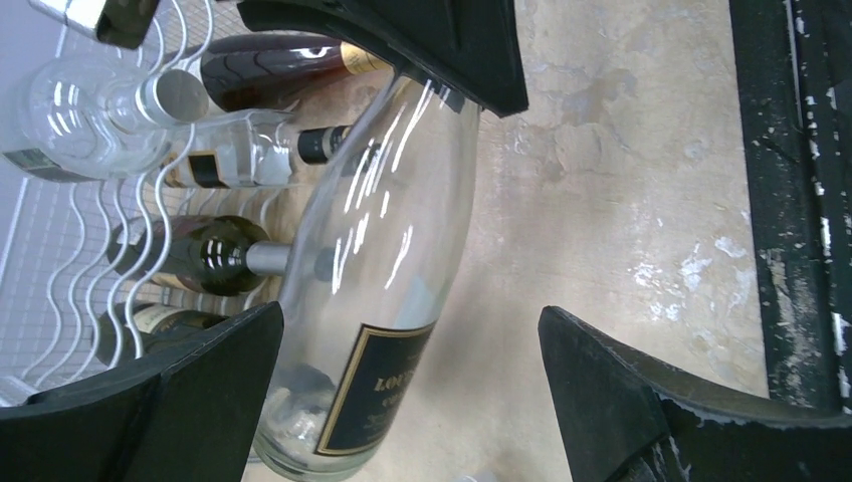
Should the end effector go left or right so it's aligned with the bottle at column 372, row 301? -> left
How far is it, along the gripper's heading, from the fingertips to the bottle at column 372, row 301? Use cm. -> 2.4 cm
